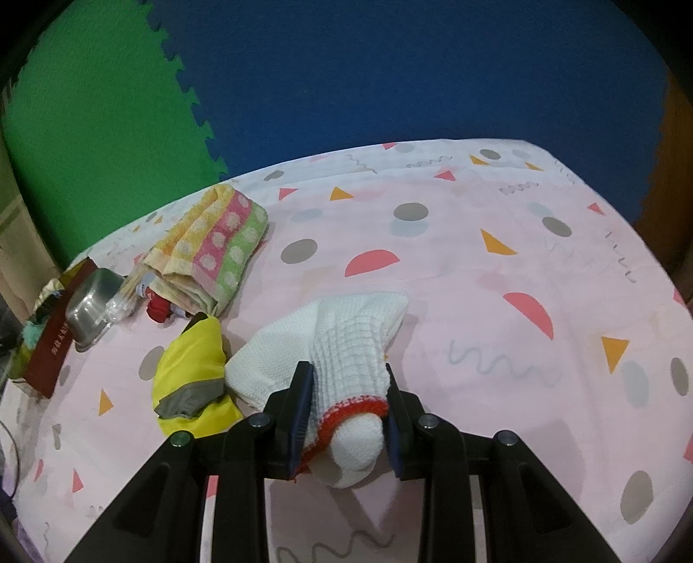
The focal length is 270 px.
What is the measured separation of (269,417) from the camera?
0.253 ft

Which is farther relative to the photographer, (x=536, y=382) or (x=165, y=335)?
(x=165, y=335)

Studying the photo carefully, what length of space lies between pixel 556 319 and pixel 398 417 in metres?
0.121

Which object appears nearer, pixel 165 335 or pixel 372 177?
pixel 165 335

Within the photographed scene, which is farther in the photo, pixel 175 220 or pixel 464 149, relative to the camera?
pixel 175 220

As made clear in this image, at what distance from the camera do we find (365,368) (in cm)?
10.1

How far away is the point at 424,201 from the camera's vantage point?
0.228 metres

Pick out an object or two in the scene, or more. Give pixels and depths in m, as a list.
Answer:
- folded dotted towel [212, 251]: 0.176 m
- white knitted glove [347, 342]: 0.116 m
- yellow cloth [191, 373]: 0.109 m

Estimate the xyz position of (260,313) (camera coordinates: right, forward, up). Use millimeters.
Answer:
(-56, 176, -10)

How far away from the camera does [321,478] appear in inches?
3.51

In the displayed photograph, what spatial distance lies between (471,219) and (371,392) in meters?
0.177

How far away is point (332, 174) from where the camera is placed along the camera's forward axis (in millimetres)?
306

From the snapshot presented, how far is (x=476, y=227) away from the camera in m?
0.189

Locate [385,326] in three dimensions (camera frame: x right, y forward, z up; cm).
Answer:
(2.0, 12.6, -1.3)

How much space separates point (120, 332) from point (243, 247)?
0.539 feet

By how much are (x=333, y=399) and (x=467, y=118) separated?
42.9cm

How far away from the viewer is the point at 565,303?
0.127 metres

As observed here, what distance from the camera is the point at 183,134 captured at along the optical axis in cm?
34.1
